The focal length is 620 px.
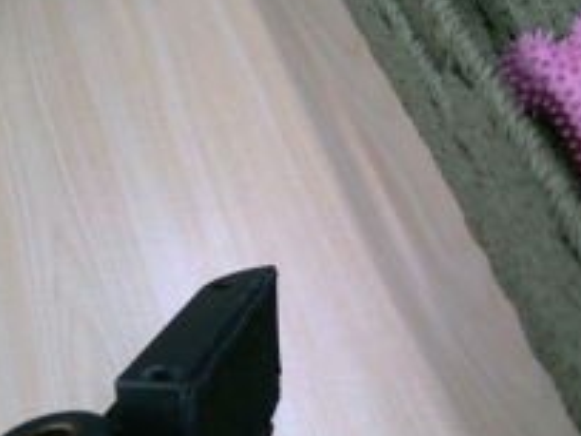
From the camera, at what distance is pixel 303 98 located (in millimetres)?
303

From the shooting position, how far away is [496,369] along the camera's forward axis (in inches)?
8.89

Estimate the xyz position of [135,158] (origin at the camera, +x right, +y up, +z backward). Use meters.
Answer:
(-0.073, 0.028, -0.323)

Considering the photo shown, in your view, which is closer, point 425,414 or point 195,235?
point 425,414

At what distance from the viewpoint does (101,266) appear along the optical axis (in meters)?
0.305

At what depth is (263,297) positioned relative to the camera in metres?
0.093

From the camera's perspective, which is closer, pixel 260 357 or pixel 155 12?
pixel 260 357

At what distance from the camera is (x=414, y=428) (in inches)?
9.00

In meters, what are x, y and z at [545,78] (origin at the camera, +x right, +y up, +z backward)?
(0.099, 0.055, -0.232)

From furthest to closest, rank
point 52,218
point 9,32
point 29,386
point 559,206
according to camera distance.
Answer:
point 9,32
point 52,218
point 29,386
point 559,206

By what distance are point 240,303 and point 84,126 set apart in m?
0.276

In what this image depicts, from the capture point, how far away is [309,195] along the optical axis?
0.926 ft

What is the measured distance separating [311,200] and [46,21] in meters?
0.200

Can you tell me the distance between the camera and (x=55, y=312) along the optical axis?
30.4cm

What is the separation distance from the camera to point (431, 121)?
0.231 m

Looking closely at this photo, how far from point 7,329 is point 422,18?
24.1 centimetres

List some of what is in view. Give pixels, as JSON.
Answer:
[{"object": "basket wall", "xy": [545, 294]}]

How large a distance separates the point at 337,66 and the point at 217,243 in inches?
3.99
